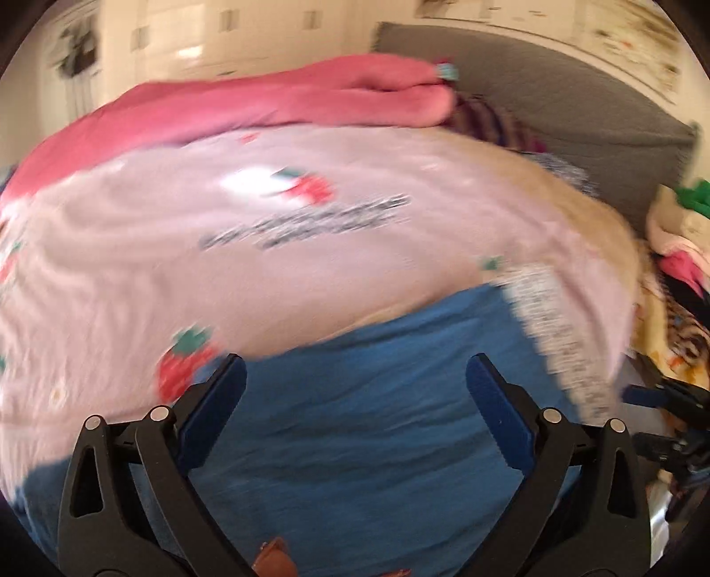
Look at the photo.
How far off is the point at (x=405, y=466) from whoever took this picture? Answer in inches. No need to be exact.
5 inches
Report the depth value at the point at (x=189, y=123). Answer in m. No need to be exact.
0.45 metres
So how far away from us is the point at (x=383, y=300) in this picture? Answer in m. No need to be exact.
0.24 metres
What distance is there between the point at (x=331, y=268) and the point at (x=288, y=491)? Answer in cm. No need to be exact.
19 centimetres
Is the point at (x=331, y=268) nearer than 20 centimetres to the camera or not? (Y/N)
N
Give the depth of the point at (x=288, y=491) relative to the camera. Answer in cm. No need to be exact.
11 centimetres
